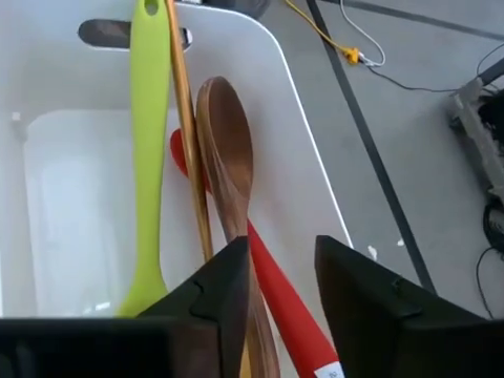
the green spoon at <149, 138> left-right offset from the fingertips:
left by 5.2 centimeters
end effector approach distance the green spoon at <149, 138>:
4.6 centimeters
fingertips to the wooden spoon at <227, 138>:
left by 2.1 centimeters; up by 2.2 centimeters; forward by 6.7 centimeters
